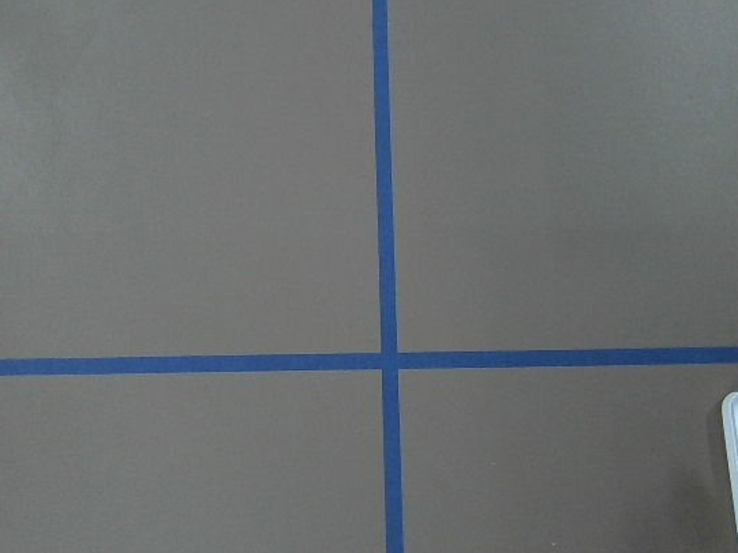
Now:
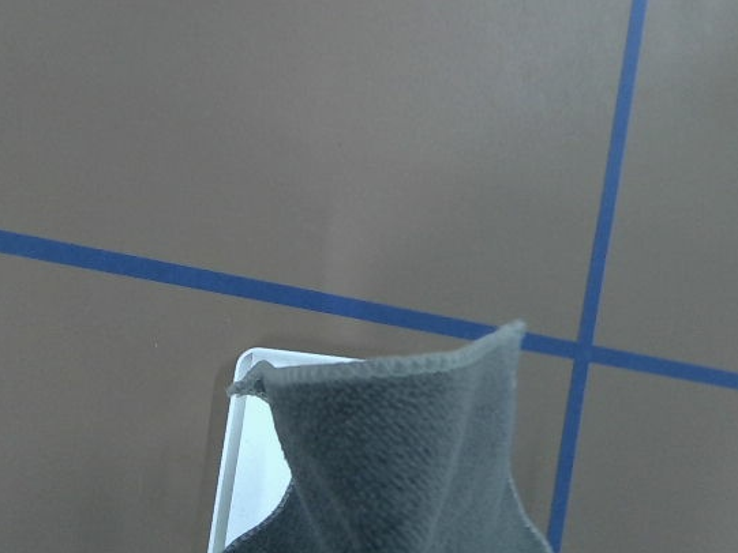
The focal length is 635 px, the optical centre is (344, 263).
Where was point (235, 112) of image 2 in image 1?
[675, 219]
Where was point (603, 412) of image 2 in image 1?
out of view
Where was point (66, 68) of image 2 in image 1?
[548, 222]
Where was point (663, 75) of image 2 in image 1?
out of view
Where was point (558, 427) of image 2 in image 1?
out of view
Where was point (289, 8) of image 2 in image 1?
[691, 129]
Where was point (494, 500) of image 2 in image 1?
out of view
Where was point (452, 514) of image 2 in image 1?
out of view
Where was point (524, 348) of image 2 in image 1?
out of view
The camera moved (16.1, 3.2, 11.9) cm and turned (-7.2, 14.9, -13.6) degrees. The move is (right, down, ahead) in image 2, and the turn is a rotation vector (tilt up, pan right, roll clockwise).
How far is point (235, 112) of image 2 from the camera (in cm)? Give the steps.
Same point in image 1: (675, 219)
Lens distortion: small
Without the rotation = (675, 219) rotated by (7.2, -14.9, 13.6) degrees = (499, 200)
Disparity in x = 499 − 235 = 264 px
Pixels from centre = 499 − 344 = 155 px
Depth = (focal length × move right − pixels from centre × move ahead) / disparity = (635 × 16.1 − 155 × 11.9) / 264 = (10223.5 − 1844.5) / 264 = 8379 / 264 = 31.7 cm
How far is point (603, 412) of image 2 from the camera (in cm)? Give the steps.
Same point in image 1: out of view, so can't triangulate
Estimated depth ≈ 36.8 cm
